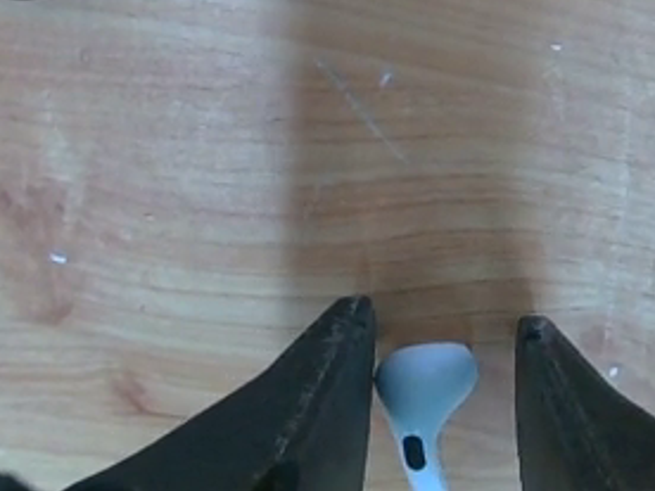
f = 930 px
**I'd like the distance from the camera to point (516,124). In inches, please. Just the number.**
5.4

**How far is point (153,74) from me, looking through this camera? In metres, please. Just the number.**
0.139

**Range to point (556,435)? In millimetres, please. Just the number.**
93

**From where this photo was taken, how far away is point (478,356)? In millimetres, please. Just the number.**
154

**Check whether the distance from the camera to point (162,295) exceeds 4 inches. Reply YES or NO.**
YES

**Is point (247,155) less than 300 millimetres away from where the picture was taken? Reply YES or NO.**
YES

